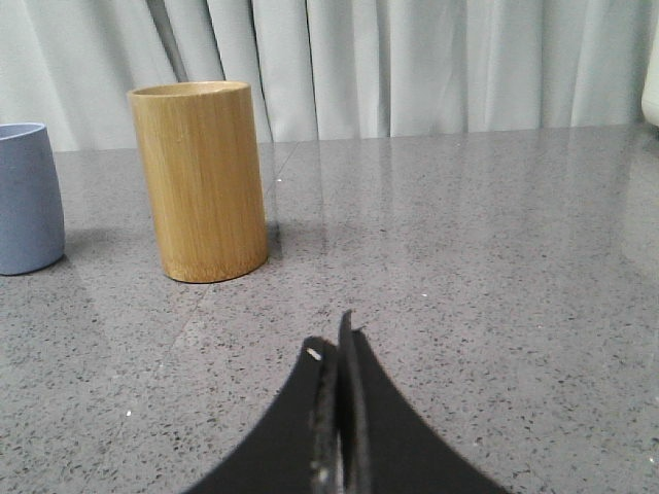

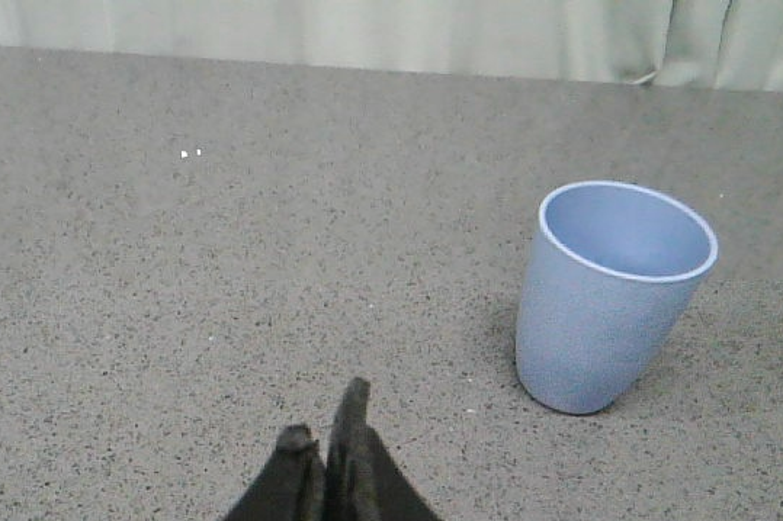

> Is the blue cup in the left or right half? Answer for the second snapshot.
right
